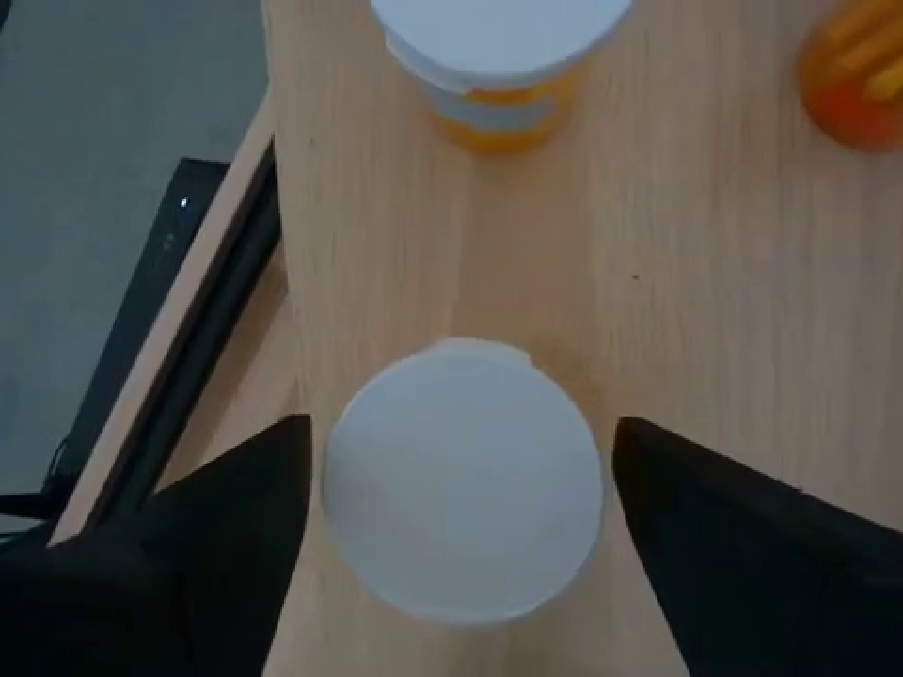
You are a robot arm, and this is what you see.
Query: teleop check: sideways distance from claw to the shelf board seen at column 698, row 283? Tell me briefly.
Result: My estimate is 2.3 in to the right.
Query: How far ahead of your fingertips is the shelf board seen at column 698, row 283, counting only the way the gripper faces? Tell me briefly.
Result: It's 2.0 in.
